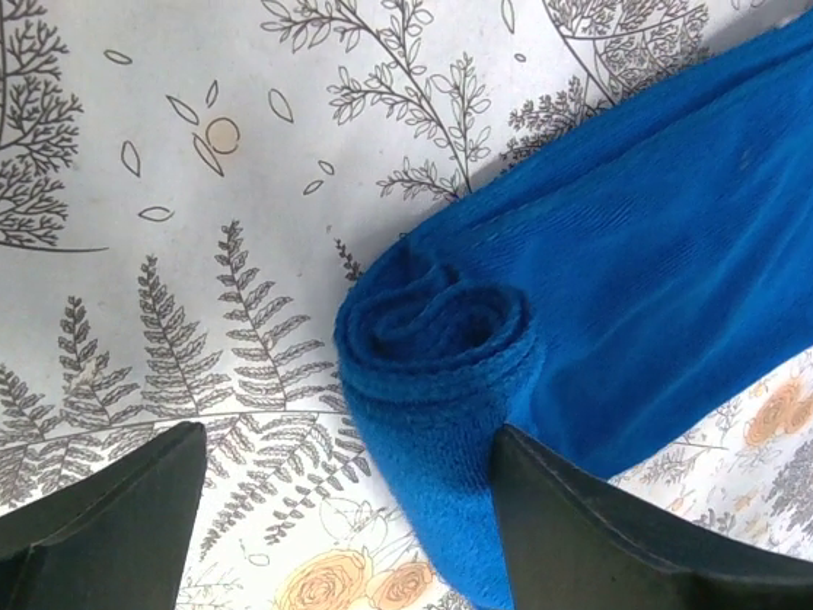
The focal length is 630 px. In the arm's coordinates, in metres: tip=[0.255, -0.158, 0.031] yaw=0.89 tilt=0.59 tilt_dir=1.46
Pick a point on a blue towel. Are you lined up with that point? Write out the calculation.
Blue towel: pixel (614, 287)
Going straight down, the gripper lands at: (295, 378)
Gap right in the picture ~ 0.113 m
Gap up in the picture ~ 0.004 m
Picture right, in the arm's axes = (cos(yaw), sin(yaw)) = (cos(0.89), sin(0.89)) = (0.629, 0.777)
Picture up, in the arm's axes = (-sin(yaw), cos(yaw)) = (-0.777, 0.629)
Move = gap right * picture right + gap up * picture up = 0.113 * (0.629, 0.777) + 0.004 * (-0.777, 0.629) = (0.068, 0.090) m
Goal = tip + move = (0.255, -0.158) + (0.068, 0.090) = (0.323, -0.068) m
Length of the move = sqrt(0.068**2 + 0.090**2) = 0.113 m
Lined up (within 0.02 m)? 0.113 >= 0.02, so no
